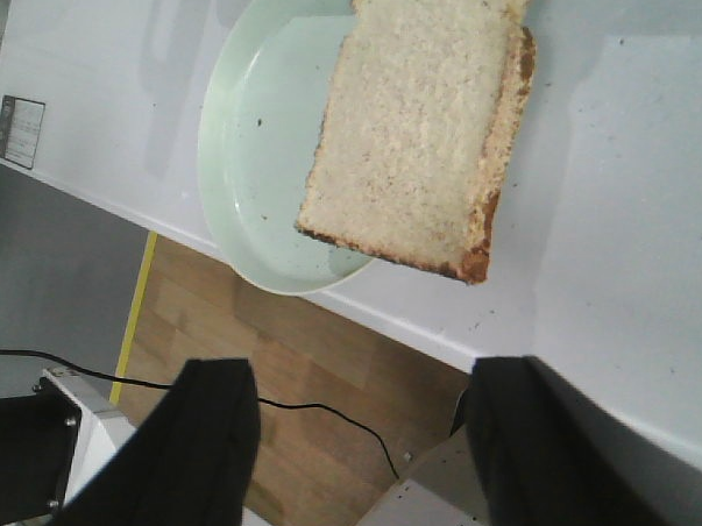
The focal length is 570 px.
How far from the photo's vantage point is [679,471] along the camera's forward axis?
0.076 meters

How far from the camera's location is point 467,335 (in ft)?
0.825

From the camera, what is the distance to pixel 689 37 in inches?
8.10

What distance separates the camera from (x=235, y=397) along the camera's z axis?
100 millimetres

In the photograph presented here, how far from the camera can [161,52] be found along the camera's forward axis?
441 mm

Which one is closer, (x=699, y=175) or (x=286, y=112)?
(x=699, y=175)

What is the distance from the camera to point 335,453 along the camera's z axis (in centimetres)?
134.1

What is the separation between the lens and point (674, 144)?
0.674 feet

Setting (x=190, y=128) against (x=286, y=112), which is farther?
(x=190, y=128)

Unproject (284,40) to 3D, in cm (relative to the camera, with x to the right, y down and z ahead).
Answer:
(-4.0, -13.3, 34.0)

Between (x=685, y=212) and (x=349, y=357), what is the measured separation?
3.780 ft

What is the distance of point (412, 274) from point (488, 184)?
72 millimetres

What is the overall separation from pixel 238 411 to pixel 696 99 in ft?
0.637

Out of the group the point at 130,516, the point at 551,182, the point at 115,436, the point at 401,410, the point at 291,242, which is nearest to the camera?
the point at 130,516

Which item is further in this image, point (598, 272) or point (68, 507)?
point (598, 272)

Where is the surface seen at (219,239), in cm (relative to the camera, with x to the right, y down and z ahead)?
(-7.8, -1.4, 34.0)

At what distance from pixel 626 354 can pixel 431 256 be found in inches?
3.07

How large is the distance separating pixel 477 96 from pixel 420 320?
0.105 m

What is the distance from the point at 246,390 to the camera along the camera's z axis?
0.343ft

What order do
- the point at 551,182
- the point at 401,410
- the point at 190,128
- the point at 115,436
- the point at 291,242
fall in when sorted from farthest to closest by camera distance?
the point at 401,410 > the point at 115,436 > the point at 190,128 > the point at 291,242 > the point at 551,182

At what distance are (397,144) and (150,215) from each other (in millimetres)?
256

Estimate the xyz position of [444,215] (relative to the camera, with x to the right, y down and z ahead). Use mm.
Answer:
(36, -18, 221)

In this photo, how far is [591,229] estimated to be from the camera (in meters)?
0.221
